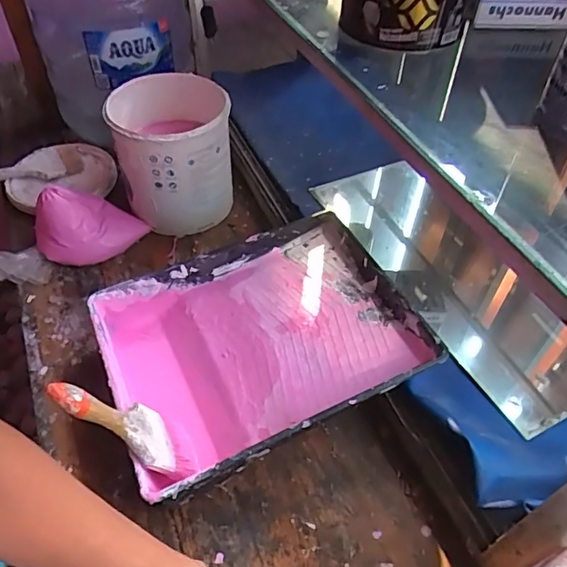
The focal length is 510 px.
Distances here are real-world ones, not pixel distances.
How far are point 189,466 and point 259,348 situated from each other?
161mm

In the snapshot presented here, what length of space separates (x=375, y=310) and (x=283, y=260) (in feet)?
0.490

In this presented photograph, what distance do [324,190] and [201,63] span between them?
1.466 ft

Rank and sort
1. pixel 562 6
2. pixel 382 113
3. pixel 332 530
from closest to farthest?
pixel 382 113, pixel 332 530, pixel 562 6

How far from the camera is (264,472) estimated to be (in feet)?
1.893

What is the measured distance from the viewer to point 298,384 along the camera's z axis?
59.2 cm

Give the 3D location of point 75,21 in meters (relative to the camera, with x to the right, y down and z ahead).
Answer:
(-0.326, -0.411, 0.801)

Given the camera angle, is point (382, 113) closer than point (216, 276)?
Yes

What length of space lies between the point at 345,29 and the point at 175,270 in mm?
362

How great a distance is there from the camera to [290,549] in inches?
20.70

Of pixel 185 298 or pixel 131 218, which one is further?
pixel 131 218

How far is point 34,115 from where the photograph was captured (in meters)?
1.019

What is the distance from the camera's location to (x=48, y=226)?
0.758m

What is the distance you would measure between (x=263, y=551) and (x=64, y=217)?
1.753 feet

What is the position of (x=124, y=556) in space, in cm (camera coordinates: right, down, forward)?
(-11.2, 19.2, 36.0)

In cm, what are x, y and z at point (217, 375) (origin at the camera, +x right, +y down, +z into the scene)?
(-8.1, 11.2, 62.3)

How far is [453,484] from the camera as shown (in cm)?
53.6

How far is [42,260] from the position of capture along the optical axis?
30.37 inches

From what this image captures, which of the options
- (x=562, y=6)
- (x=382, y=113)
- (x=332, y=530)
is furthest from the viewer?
(x=562, y=6)

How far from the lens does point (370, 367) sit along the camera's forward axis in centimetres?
58.7

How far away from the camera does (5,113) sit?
1041 millimetres

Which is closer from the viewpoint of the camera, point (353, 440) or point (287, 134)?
point (353, 440)

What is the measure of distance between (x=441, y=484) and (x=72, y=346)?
1.609ft
